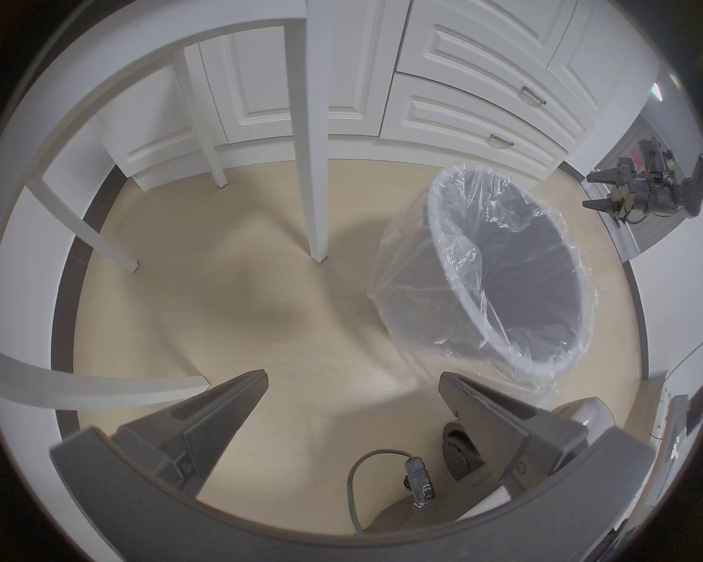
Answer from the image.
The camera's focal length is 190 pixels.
How far is the point at (x=325, y=428) from where the picture was taken?
=> 26.7cm
Could you figure out which of the point at (x=369, y=201) and the point at (x=272, y=300) is farther away?
=> the point at (x=369, y=201)
What depth would a depth sensor at the camera report for the point at (x=339, y=396)?
=> 29.0cm
